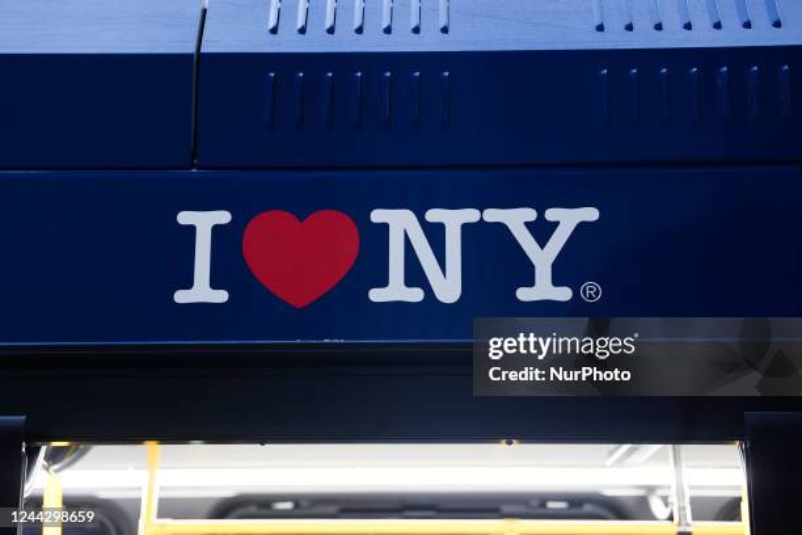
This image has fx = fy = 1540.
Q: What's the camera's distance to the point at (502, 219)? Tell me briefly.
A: 2.07 meters from the camera.
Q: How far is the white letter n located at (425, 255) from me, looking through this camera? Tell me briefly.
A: Roughly 2.05 meters from the viewpoint.
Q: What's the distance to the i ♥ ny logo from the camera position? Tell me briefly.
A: Somewhere near 2.06 meters.
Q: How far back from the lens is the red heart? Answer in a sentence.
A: It's 2.06 meters away.
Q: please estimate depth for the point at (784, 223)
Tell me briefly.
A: Somewhere near 2.07 meters.
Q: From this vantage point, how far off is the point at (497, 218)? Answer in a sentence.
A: It's about 2.07 meters away.
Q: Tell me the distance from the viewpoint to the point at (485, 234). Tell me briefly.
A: Roughly 2.06 meters from the viewpoint.
